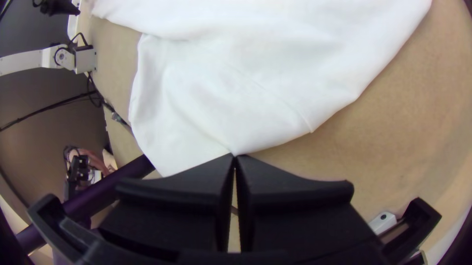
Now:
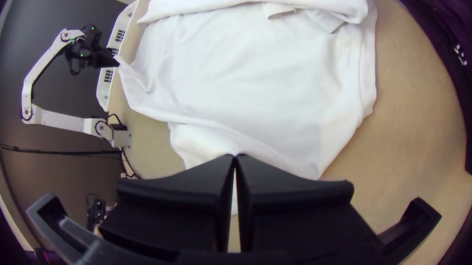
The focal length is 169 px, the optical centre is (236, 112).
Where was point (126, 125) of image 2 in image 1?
[92, 44]
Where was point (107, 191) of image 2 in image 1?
[93, 138]
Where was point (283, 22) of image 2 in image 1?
out of view
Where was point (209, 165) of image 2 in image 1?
on the gripper
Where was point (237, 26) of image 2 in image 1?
out of view
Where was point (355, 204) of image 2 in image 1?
[424, 120]
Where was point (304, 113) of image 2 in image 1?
out of view
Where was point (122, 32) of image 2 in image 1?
out of view
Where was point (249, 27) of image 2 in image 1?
out of view
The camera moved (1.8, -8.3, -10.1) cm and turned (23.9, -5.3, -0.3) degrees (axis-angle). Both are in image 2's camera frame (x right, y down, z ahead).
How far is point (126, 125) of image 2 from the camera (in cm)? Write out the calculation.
Match in image 1: (92, 44)
Lens distortion: too large to triangulate
Depth ≈ 47.4 cm
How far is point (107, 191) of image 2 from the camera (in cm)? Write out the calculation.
Match in image 1: (93, 138)
Lens distortion: too large to triangulate
Depth ≈ 150.1 cm
